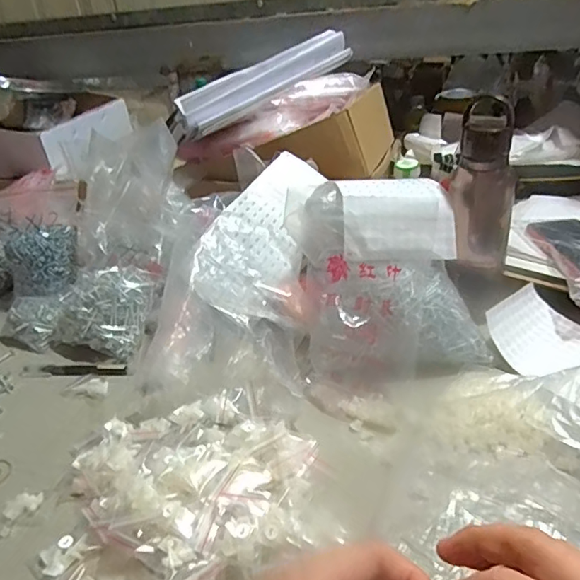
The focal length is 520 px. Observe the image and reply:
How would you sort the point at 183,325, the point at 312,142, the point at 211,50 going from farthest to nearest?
the point at 211,50, the point at 312,142, the point at 183,325

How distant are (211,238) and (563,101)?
0.81 metres

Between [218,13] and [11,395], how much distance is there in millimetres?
713

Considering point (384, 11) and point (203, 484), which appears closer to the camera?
point (203, 484)

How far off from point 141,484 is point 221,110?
511mm

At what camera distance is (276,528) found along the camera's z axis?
0.38m

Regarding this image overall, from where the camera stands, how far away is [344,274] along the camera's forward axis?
526mm

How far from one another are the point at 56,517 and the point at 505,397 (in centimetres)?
40.3

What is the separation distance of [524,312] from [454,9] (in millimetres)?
512

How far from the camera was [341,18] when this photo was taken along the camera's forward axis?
0.85m

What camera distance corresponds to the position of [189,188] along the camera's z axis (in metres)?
0.77

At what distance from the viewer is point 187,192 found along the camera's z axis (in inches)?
30.29

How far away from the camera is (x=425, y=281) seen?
54.0 cm

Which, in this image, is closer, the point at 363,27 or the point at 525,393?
the point at 525,393

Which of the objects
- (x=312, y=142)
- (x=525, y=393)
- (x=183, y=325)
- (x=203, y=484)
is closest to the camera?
(x=203, y=484)

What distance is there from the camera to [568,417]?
38.2cm

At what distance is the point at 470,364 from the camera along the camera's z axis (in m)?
0.54

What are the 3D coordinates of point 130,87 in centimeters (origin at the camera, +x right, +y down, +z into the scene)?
(-31.1, -39.5, 100.7)

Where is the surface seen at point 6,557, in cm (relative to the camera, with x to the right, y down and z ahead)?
(-22.1, 20.8, 40.2)

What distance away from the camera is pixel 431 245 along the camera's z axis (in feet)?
1.79

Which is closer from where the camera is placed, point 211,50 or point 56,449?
point 56,449

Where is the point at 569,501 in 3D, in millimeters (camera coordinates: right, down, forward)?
(216, 164, 400)

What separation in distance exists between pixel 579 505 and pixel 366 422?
0.18m
